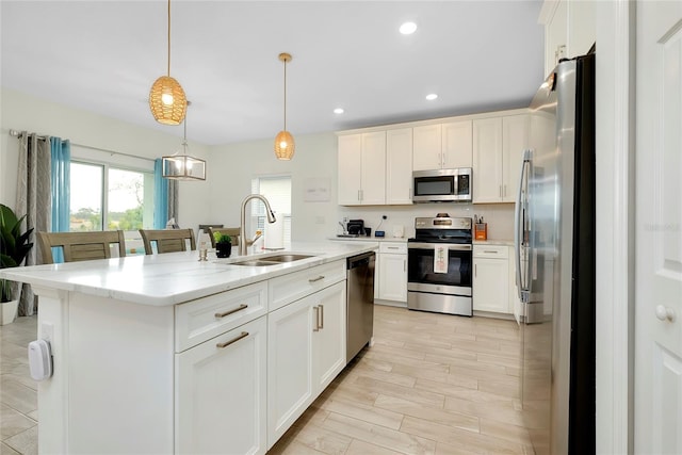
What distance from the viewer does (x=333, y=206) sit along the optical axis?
5152mm

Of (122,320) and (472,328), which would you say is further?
(472,328)

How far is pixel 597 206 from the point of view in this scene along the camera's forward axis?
3.48 ft

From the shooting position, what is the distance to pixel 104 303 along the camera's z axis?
3.61 ft

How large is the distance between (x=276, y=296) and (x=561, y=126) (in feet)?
4.43

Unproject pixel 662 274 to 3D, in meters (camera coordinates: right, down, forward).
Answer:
(0.89, 0.13, 0.85)

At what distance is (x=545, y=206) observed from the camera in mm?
1252

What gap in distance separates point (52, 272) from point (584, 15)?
259 centimetres

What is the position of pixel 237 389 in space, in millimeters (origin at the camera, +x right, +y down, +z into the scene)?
(-407, 634, 1203)

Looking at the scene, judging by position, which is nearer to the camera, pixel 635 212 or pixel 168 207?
pixel 635 212

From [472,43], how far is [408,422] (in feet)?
9.49

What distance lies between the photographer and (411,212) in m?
4.62

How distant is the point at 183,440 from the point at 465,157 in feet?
13.2

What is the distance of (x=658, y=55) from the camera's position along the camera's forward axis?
2.84ft

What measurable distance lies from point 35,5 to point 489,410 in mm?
4097

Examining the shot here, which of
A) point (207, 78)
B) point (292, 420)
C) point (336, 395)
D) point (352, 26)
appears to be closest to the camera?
point (292, 420)

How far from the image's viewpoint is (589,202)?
3.52 ft

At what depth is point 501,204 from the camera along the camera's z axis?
13.4 ft

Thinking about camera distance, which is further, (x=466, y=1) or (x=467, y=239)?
(x=467, y=239)

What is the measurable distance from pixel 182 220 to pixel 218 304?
5.04 m

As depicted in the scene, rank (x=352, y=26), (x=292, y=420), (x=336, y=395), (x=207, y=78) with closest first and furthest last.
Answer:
(x=292, y=420), (x=336, y=395), (x=352, y=26), (x=207, y=78)

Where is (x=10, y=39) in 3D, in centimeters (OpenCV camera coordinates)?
(-280, -158, 260)

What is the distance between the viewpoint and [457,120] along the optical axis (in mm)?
4008
